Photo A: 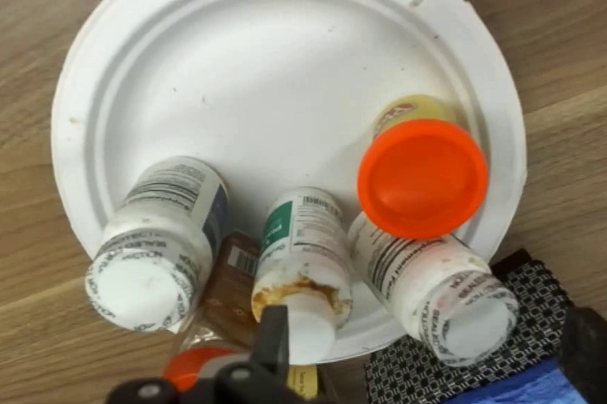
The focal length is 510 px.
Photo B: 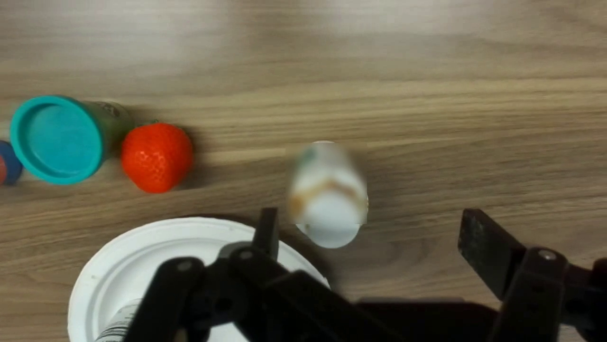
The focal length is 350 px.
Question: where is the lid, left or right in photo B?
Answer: left

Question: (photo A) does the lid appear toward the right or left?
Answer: right

